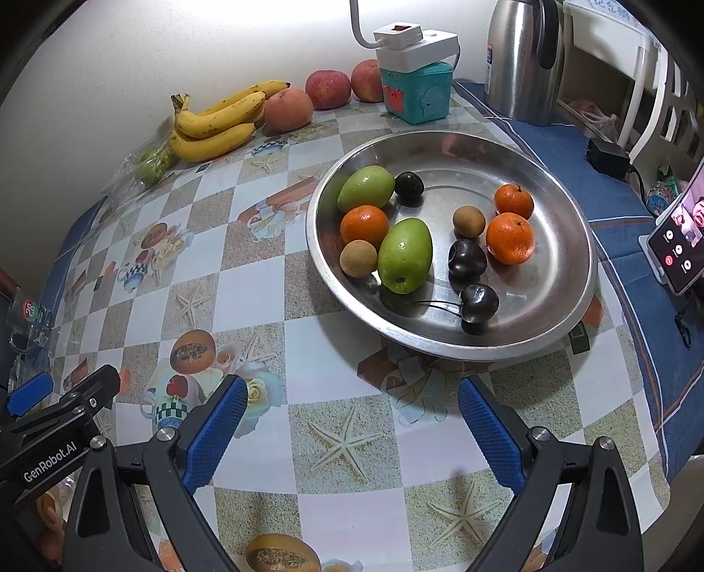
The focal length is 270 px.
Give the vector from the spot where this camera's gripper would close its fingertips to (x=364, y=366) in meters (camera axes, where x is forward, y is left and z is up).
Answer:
(0.042, -0.008, -0.005)

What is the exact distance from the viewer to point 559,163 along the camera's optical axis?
0.233 m

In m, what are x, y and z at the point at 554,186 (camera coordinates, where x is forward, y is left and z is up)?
(0.179, -0.188, 0.107)

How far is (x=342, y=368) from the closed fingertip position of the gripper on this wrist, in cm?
4.5

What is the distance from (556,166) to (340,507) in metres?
0.409

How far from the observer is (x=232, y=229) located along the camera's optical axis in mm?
252

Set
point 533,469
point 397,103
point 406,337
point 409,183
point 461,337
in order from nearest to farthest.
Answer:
point 533,469, point 406,337, point 461,337, point 409,183, point 397,103

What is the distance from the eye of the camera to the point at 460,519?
0.375 feet

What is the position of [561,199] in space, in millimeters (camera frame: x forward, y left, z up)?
(174, -190, 93)

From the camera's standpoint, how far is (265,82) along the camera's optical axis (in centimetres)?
31.0

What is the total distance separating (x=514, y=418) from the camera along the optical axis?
7.4 centimetres

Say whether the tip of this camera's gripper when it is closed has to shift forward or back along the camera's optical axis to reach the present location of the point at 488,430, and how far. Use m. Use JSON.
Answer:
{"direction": "back", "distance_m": 0.051}

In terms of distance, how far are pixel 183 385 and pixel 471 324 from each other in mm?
225

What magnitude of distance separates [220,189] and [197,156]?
12.8 cm

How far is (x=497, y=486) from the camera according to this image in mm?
120

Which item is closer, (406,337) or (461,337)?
(406,337)

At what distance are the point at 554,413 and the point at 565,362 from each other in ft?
0.123

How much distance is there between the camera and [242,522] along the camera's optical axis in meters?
0.129

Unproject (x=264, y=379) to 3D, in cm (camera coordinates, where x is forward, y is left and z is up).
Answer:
(17.7, 6.1, -5.4)

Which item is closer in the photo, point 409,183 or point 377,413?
point 377,413

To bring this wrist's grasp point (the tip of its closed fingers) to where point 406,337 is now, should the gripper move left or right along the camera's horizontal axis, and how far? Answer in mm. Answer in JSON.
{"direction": "right", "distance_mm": 29}

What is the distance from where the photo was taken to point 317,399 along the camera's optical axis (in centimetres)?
16.6

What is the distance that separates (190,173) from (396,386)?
0.413m

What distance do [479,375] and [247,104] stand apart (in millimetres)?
437

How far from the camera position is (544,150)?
24.7 cm

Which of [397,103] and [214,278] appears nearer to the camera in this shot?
[214,278]

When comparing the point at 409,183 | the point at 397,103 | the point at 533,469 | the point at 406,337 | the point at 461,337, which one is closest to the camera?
the point at 533,469
